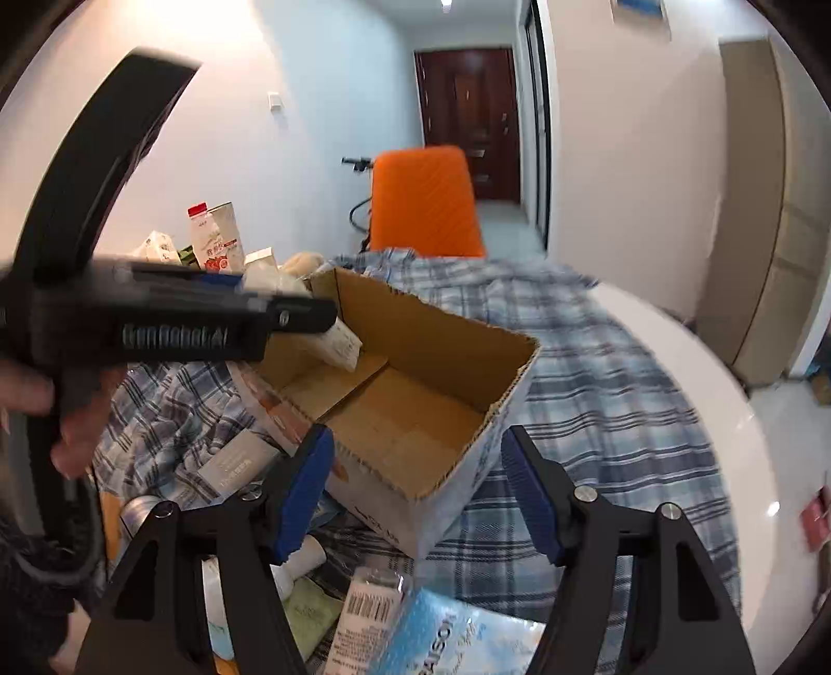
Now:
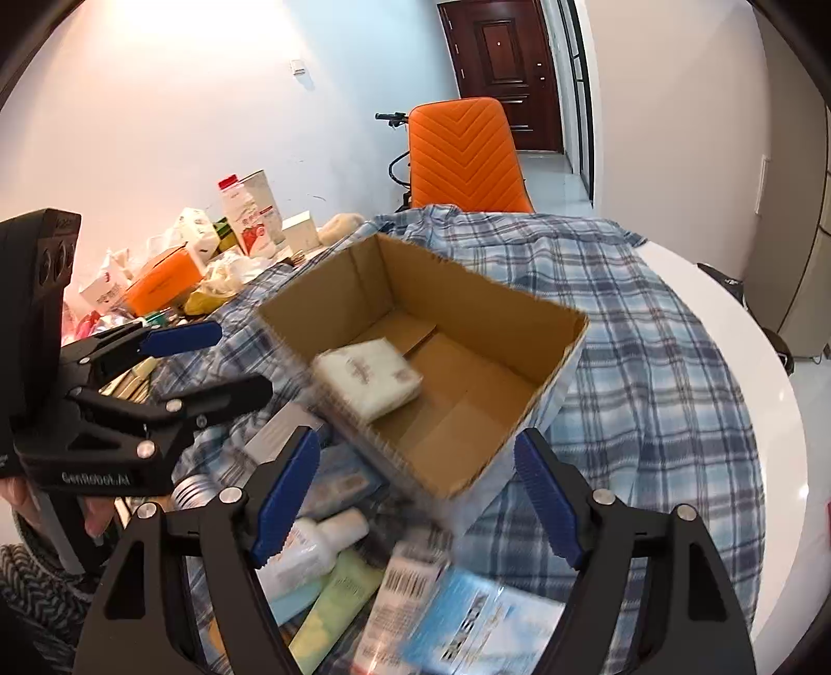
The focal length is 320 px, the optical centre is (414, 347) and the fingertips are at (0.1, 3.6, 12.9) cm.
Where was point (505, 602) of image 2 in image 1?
[475, 621]
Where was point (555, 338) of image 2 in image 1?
[507, 364]
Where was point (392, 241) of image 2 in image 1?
[352, 275]
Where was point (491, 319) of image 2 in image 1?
[444, 349]
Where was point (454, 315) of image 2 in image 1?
[407, 349]
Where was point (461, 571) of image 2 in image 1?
[426, 592]
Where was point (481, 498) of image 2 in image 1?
[440, 521]
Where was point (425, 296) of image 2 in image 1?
[378, 330]
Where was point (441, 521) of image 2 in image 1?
[401, 544]
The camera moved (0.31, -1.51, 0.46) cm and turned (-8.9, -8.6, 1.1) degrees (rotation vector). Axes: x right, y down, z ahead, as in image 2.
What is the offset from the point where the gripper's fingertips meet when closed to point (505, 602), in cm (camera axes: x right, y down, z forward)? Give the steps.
Same point in image 1: (475, 621)
Lens distortion: significant, but it mostly cancels in the depth
Without the rotation = (475, 621) rotated by (8.9, 8.6, -1.1) degrees = (521, 551)
Shift in y = 551 - 602 = -51 px
Pixels from centre = 551 - 347 = 204 px
Depth = (focal length × move down - pixels from centre × move ahead) / shift = (320 × (-1.51) - 204 × 0.46) / (-51) = (-483.2 - 93.84) / (-51) = -577.04 / (-51) = 11.3 cm
Right of the camera ≈ 4.4 cm
Down from the camera ≈ 12.3 cm
Offset = (right, down, depth) - fingertips = (4.4, 12.3, 11.3) - (0.1, 3.6, 12.9) = (4.3, 8.7, -1.6) cm
If I closed now, would that point be between the fingertips? no
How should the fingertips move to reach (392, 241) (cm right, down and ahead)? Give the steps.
Same point in image 1: (352, 275)
Lens distortion: too large to triangulate
Depth by eye ≈ 26.9 cm
Right of the camera ≈ -1.9 cm
Down from the camera ≈ -9.3 cm
Offset = (right, down, depth) - fingertips = (-1.9, -9.3, 26.9) - (0.1, 3.6, 12.9) = (-2.0, -12.9, 14.0) cm
If I closed now, would that point be between the fingertips? no
